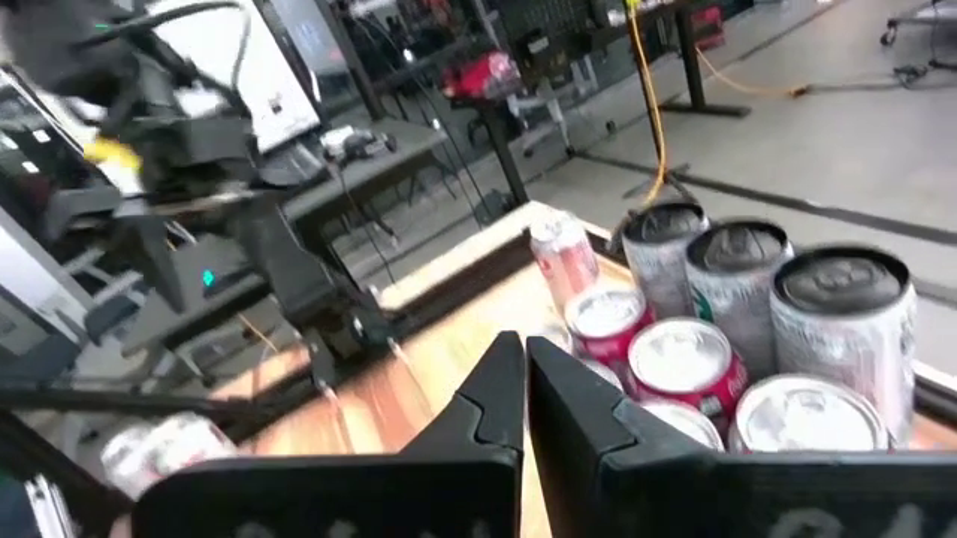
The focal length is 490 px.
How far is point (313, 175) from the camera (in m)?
1.046
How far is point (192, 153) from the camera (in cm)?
38.0
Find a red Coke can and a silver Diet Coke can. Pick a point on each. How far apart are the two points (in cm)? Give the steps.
Red Coke can: pixel (685, 363), depth ≈ 26.3 cm
Silver Diet Coke can: pixel (562, 251), depth ≈ 53.8 cm
Difference in the image plane ≈ 7.5 cm
Depth difference = 53.8 - 26.3 = 27.5 cm
Straight-line distance = √(difference in the image plane² + depth difference²) = √(7.5² + 27.5²) = 28.5 cm
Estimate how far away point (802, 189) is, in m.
2.094
